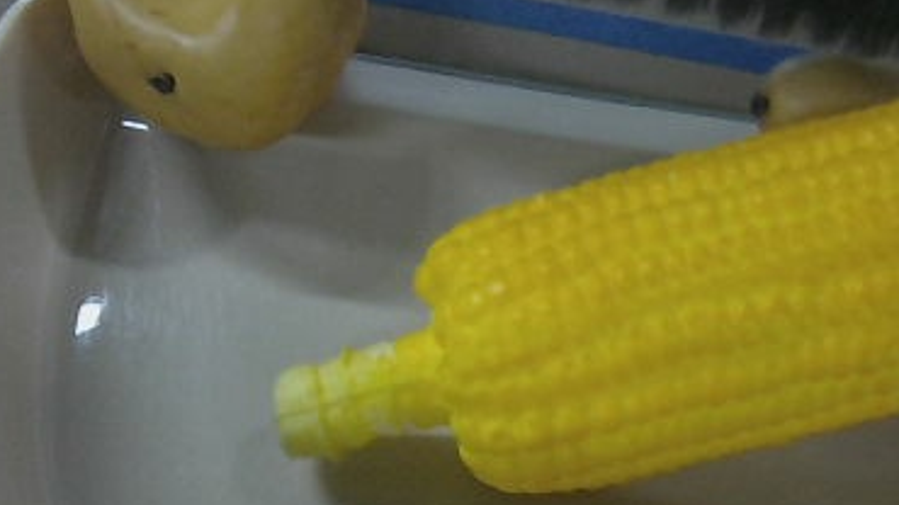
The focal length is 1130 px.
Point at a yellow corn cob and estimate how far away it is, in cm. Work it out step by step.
Position in the image: (676, 311)
Endpoints: (741, 144), (813, 431)
Apparent size = √((813 - 741)² + (431 - 144)²) = 296 px
Physical size ≈ 4.7 cm
Distance = focal length × physical size / apparent size = 1130 × 4.7 / 296 = 17.9 cm
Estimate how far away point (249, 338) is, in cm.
22.1
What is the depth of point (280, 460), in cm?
21.0
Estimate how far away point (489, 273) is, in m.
0.175
